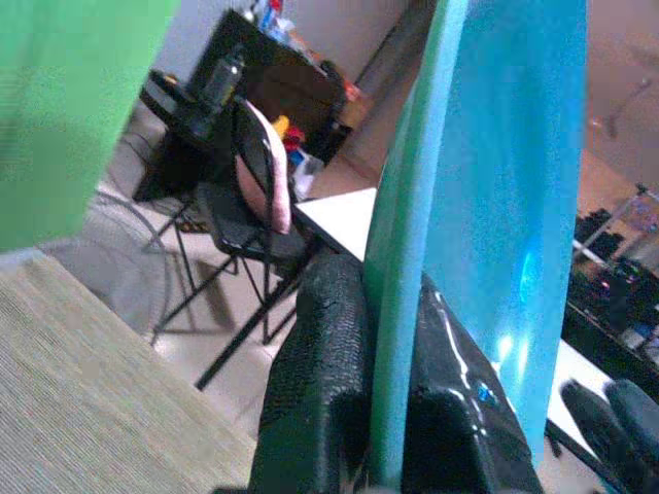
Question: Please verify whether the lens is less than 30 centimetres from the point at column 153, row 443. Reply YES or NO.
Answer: YES.

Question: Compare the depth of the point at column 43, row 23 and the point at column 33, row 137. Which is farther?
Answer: The point at column 33, row 137.

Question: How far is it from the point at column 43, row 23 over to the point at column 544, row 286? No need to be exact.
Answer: About 26 centimetres.

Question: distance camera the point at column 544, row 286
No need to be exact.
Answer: About 21 centimetres.

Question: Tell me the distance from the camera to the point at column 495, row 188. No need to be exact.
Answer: About 18 centimetres.

